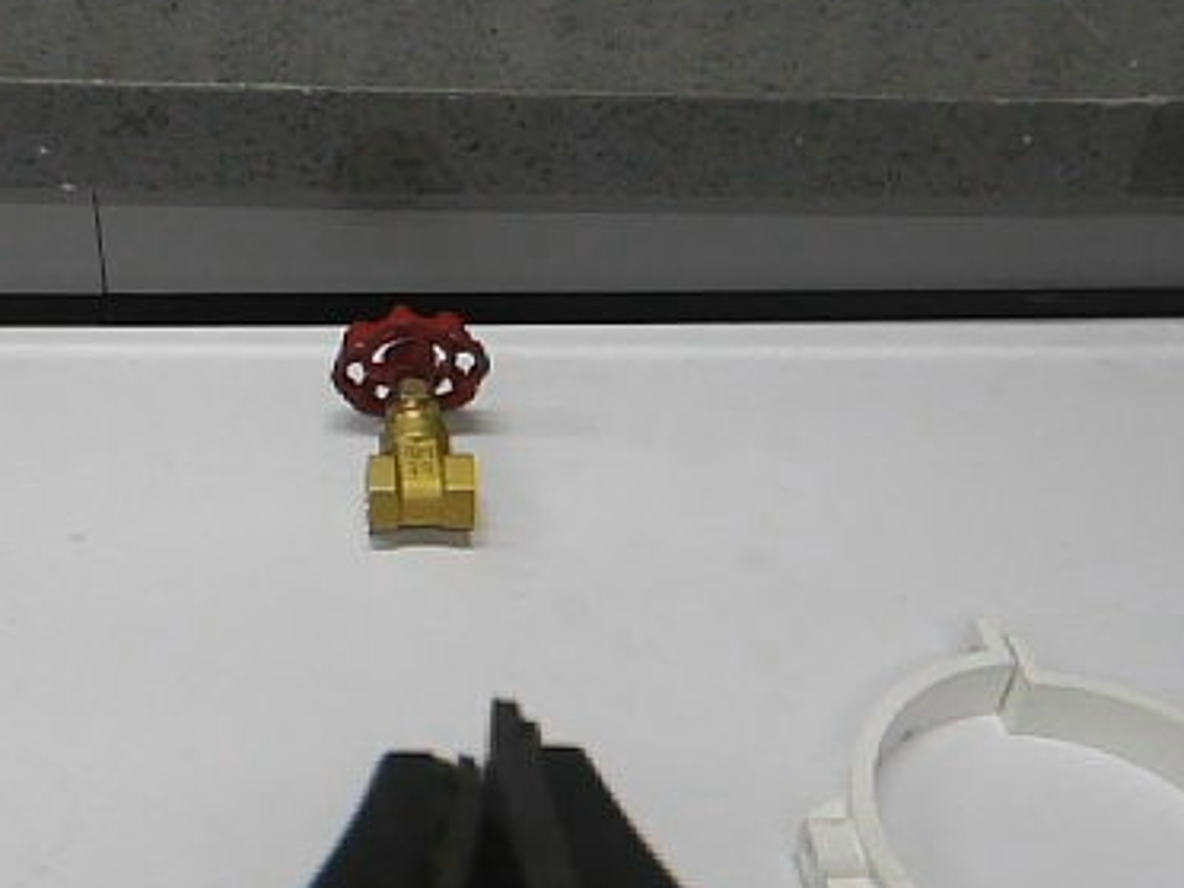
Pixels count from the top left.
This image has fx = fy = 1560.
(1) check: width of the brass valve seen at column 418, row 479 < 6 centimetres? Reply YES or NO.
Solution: YES
